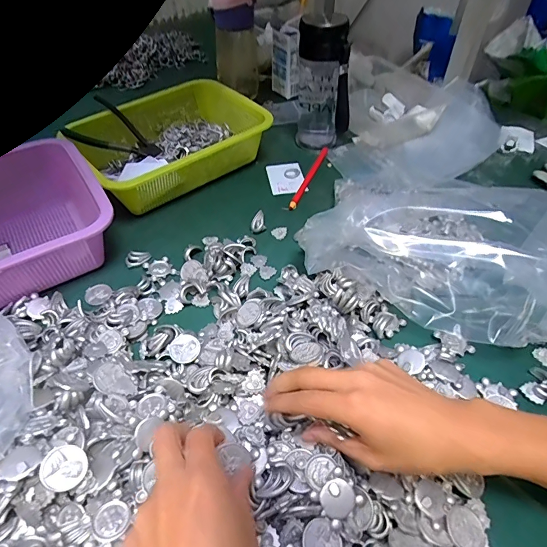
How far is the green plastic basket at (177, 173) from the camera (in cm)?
62.2
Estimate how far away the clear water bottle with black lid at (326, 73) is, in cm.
62.5
